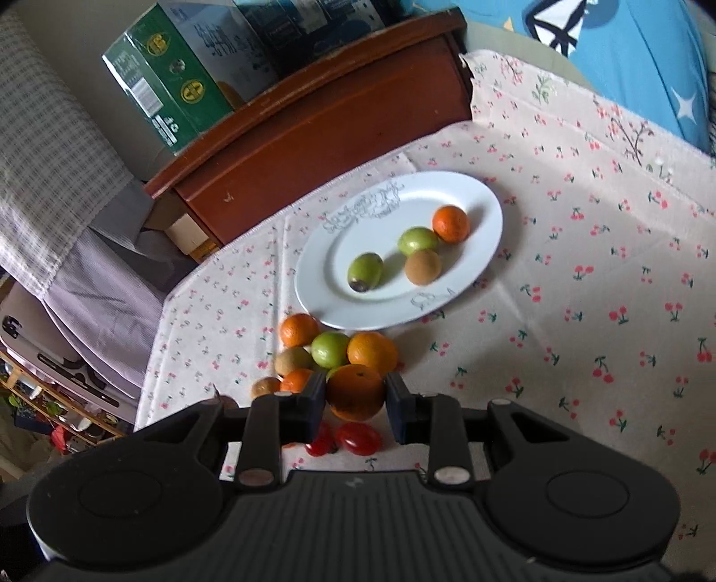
Quick one: depth of pixel (87,374)?

approximately 26.4 in

What distance separates pixel (161,59) from the camera?

approximately 10.8 in

What distance separates the plate at (470,192) from the camera?

approximately 11.4 in

What's the distance to pixel (546,262) from the camera position?

approximately 8.5 in

Please report the distance between the lens and pixel (293,127).

approximately 15.1 in

Next: pixel (199,336) or pixel (181,299), which is closer to the camera?

pixel (199,336)

How far into the scene is pixel (221,216), counting from the camera?

approximately 18.1 in

